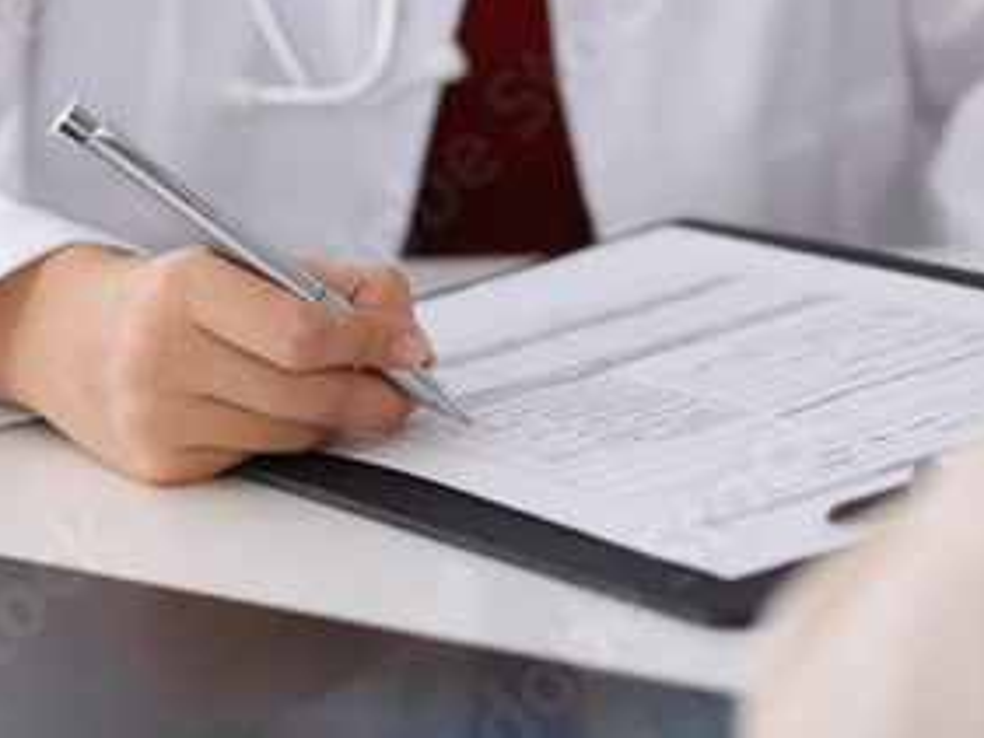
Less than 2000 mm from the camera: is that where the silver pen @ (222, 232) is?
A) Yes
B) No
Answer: A
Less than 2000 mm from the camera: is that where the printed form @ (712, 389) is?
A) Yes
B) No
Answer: A
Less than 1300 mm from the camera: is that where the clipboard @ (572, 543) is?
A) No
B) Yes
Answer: B
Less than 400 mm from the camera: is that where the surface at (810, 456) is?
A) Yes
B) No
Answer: B
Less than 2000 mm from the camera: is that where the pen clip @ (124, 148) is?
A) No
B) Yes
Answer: B
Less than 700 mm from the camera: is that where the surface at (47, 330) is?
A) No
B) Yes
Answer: A
